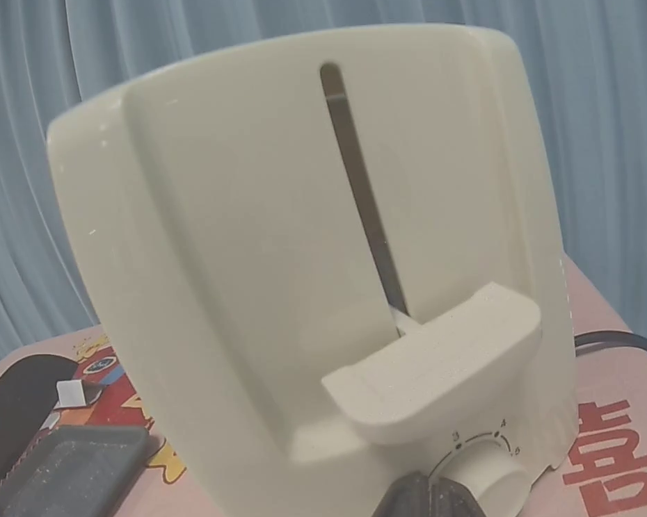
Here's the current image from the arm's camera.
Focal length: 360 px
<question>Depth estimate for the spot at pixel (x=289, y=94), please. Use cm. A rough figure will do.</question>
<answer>The estimated depth of the spot at pixel (x=289, y=94) from the camera is 7 cm.</answer>
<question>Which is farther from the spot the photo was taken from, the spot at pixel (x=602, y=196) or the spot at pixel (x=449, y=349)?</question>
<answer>As for the spot at pixel (x=602, y=196) and the spot at pixel (x=449, y=349), the farther away is the spot at pixel (x=602, y=196).</answer>
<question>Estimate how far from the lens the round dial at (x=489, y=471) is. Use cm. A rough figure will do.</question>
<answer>Seen from the camera, the round dial at (x=489, y=471) lies at a depth of 8 cm.</answer>
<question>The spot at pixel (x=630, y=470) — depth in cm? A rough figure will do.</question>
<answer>From the viewpoint of this photo, the spot at pixel (x=630, y=470) is 9 cm away.</answer>
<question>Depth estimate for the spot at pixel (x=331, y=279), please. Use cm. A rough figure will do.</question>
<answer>The estimated depth of the spot at pixel (x=331, y=279) from the camera is 7 cm.</answer>
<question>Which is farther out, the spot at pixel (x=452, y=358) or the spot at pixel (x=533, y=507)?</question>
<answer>Between the spot at pixel (x=452, y=358) and the spot at pixel (x=533, y=507), the greater distance from the camera belongs to the spot at pixel (x=533, y=507).</answer>
